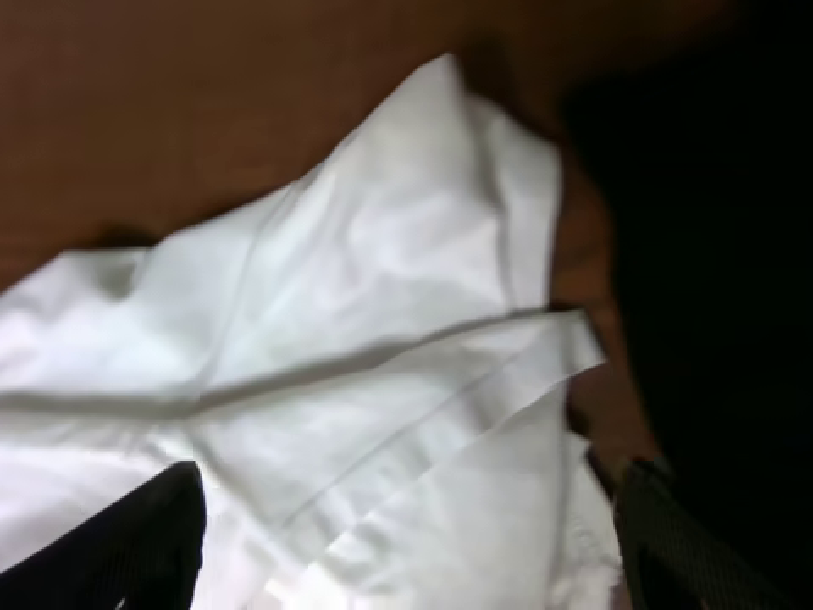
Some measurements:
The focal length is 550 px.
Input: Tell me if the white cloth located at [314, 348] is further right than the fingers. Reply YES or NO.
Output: NO
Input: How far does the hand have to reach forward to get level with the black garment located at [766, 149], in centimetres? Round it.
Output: 16 centimetres
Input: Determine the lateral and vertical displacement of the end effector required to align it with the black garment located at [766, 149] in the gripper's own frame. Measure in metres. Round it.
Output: Right 0.15 metres and up 0.04 metres
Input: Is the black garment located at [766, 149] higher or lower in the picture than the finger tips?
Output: Higher
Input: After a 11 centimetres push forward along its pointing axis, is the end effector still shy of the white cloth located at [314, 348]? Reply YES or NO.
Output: YES
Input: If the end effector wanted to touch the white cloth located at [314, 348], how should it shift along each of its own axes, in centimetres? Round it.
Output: Left 4 centimetres, down 6 centimetres and forward 16 centimetres
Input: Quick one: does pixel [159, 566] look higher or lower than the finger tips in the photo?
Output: Lower
